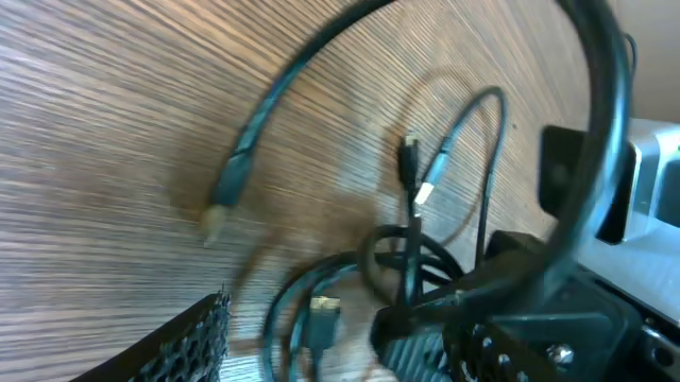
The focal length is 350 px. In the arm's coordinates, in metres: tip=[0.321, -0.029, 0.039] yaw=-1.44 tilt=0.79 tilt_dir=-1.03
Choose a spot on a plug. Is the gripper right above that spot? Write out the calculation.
Plug: pixel (322, 316)
Spot straight below the gripper: (241, 258)
Offset right in the image ≈ 0.036 m
Offset up in the image ≈ -0.036 m
Image right, in the arm's axes = (cos(yaw), sin(yaw)) = (cos(-1.44), sin(-1.44)) = (0.130, -0.991)
Image up, in the arm's axes = (-sin(yaw), cos(yaw)) = (0.991, 0.130)
Move = offset right · image right + offset up · image up = 0.036 · (0.130, -0.991) + (-0.036) · (0.991, 0.130) = (-0.031, -0.040) m
New position = tip + move = (0.321, -0.029) + (-0.031, -0.040) = (0.290, -0.069) m
Distance to move = √((-0.031)² + (-0.040)²) = 0.051 m
Lined up (within 0.02 m)? 0.051 ≥ 0.02, so no
